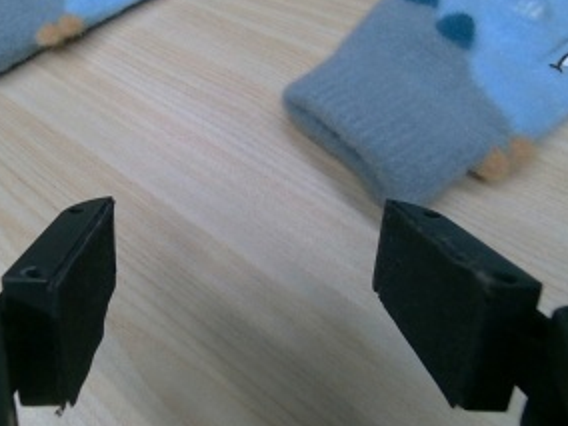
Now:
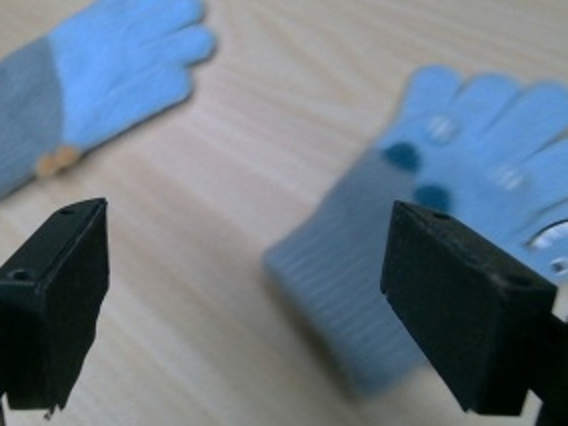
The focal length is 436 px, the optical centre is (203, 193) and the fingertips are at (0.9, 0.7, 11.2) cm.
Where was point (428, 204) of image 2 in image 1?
[451, 37]
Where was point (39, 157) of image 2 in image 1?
[40, 26]
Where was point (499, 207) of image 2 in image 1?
[523, 35]
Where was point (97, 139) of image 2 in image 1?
[102, 11]
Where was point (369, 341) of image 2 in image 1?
[404, 148]
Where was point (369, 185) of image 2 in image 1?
[388, 23]
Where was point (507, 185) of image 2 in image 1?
[529, 13]
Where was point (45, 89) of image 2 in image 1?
out of view
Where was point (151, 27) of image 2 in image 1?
out of view
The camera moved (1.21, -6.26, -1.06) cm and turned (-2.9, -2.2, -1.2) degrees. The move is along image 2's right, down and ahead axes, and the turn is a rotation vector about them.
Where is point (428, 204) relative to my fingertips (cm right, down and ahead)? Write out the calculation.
Match in image 1: (451, 37)
Lens distortion: small
Without the rotation = (451, 37) rotated by (2.9, 2.2, 1.2) degrees = (483, 13)
Parallax in y = 13 - 204 = -191 px
Pixels from centre = 13 - 193 = -180 px
Depth = (focal length * move down - pixels from centre * move ahead) / parallax = (436 * (-6.26) - (-180) * (-1.06)) / (-191) = (-2729.36 - 190.8) / (-191) = -2920.16 / (-191) = 15.3 cm
Right of the camera = (x - centre x) * depth / focal length = (428 - 203) * 15.3 / 436 = 7.9 cm
Down from the camera = (y - centre y) * depth / focal length = (204 - 193) * 15.3 / 436 = 0.4 cm
From the fingertips = (right, down, depth) - fingertips = (7.9, 0.4, 15.3) - (0.9, 0.7, 11.2) = (7.0, -0.3, 4.1) cm
Is that point where the fingertips would close? no
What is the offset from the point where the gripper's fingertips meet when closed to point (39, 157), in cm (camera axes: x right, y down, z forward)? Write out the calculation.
Match in image 1: (40, 26)
Lens distortion: small
Without the rotation = (40, 26) rotated by (2.9, 2.2, 1.2) degrees = (59, -1)
Parallax in y = -1 - 157 = -158 px
Pixels from centre = -1 - 193 = -194 px
Depth = (focal length * move down - pixels from centre * move ahead) / parallax = (436 * (-6.26) - (-194) * (-1.06)) / (-158) = (-2729.36 - 205.64) / (-158) = -2935 / (-158) = 18.6 cm
Right of the camera = (x - centre x) * depth / focal length = (39 - 203) * 18.6 / 436 = -7.0 cm
Down from the camera = (y - centre y) * depth / focal length = (157 - 193) * 18.6 / 436 = -1.5 cm
From the fingertips = (right, down, depth) - fingertips = (-7.0, -1.5, 18.6) - (0.9, 0.7, 11.2) = (-7.9, -2.2, 7.4) cm
Is that point where the fingertips would close? no
